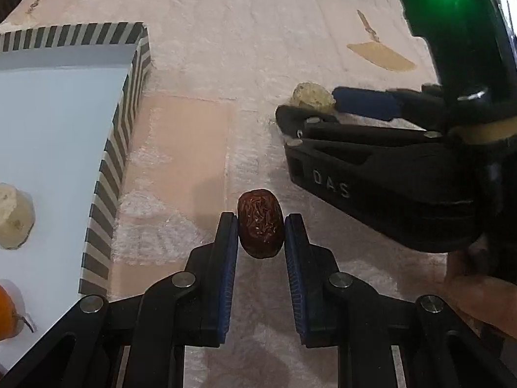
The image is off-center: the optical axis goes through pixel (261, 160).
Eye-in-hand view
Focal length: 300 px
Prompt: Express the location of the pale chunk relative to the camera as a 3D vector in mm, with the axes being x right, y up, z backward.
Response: (-131, -33, -114)

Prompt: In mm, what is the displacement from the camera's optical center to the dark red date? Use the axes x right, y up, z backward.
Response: (1, -26, -110)

